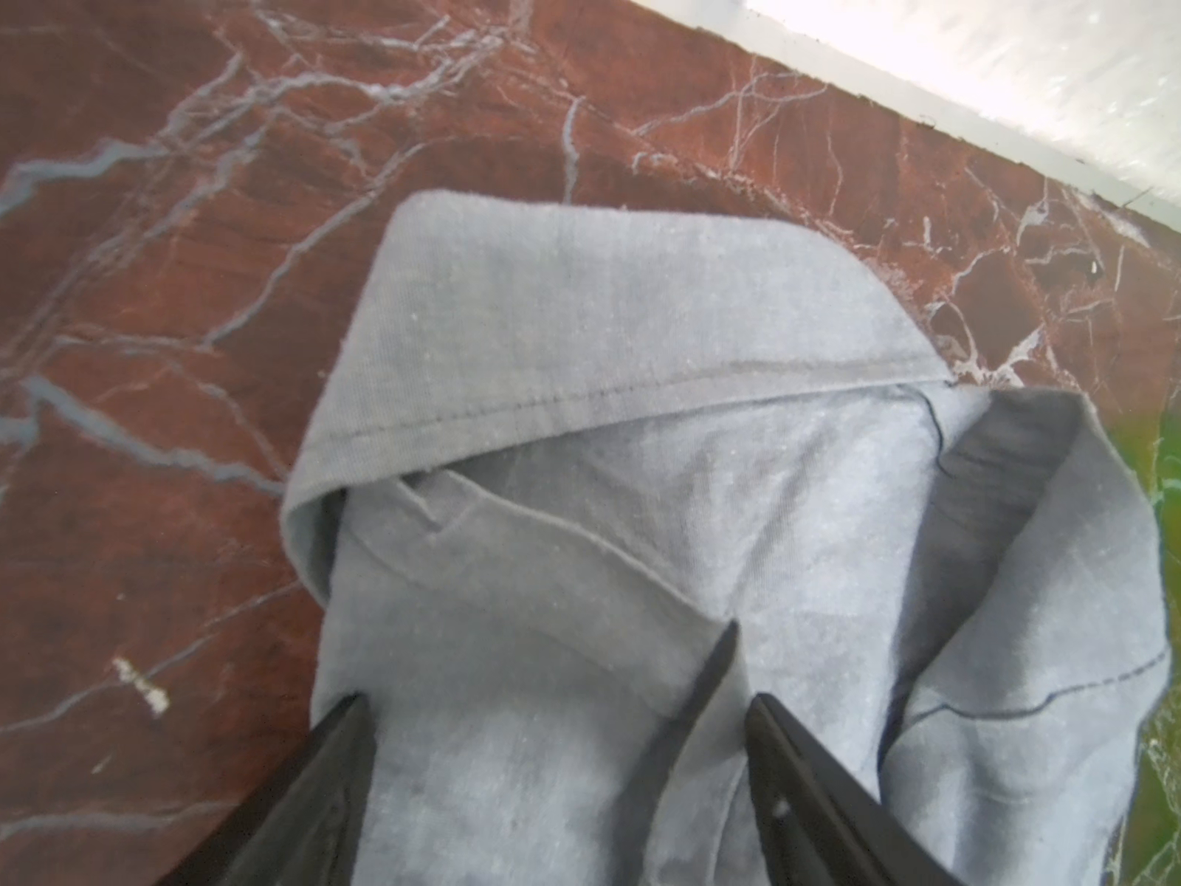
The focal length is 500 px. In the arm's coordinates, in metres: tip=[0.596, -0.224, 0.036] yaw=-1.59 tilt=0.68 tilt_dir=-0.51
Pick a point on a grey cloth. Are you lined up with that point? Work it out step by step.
Grey cloth: pixel (644, 429)
Spot straight below the gripper: (549, 721)
Gap right in the image ≈ 0.023 m
Gap up in the image ≈ 0.055 m
Image right, in the arm's axes = (cos(yaw), sin(yaw)) = (cos(-1.59), sin(-1.59)) = (-0.019, -1.000)
Image up, in the arm's axes = (-sin(yaw), cos(yaw)) = (1.000, -0.019)
Move = gap right * image right + gap up * image up = 0.023 * (-0.019, -1.000) + 0.055 * (1.000, -0.019) = (0.055, -0.024) m
New position = tip + move = (0.596, -0.224) + (0.055, -0.024) = (0.651, -0.248) m
Length of the move = sqrt(0.055^2 + (-0.024)^2) = 0.060 m
Lined up (within 0.02 m)? 0.060 >= 0.02, so no
